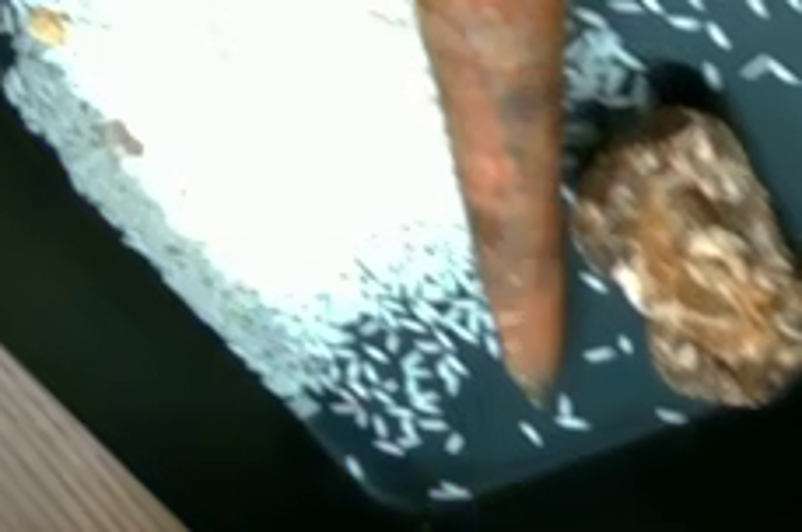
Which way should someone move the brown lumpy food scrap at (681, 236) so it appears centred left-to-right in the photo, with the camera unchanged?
Left

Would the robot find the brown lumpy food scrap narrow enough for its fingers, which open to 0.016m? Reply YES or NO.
NO

